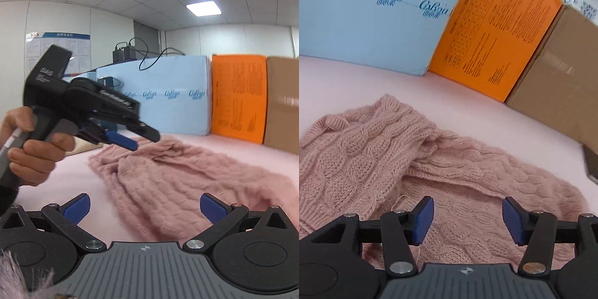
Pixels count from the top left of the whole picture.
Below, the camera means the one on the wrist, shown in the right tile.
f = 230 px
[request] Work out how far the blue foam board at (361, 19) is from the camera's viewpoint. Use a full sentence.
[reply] In this image, the depth of the blue foam board at (361, 19) is roughly 331 mm.
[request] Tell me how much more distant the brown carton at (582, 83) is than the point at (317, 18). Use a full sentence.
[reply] Along the optical axis, the brown carton at (582, 83) is offset behind the point at (317, 18) by 147 mm.
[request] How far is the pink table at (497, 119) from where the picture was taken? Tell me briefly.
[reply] The pink table at (497, 119) sits 442 mm from the camera.
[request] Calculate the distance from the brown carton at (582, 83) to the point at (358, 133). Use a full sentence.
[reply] The 3D distance between the brown carton at (582, 83) and the point at (358, 133) comes to 491 mm.
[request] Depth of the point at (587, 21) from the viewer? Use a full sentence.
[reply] The z-distance from the camera to the point at (587, 21) is 363 mm.
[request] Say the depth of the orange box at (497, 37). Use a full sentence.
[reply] Seen from the camera, the orange box at (497, 37) lies at a depth of 429 mm.
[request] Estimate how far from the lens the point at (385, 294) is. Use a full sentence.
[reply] The distance from the camera to the point at (385, 294) is 49 mm.
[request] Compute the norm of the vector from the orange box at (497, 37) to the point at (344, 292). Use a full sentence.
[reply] Measured in 3D, the distance from the orange box at (497, 37) to the point at (344, 292) is 486 mm.
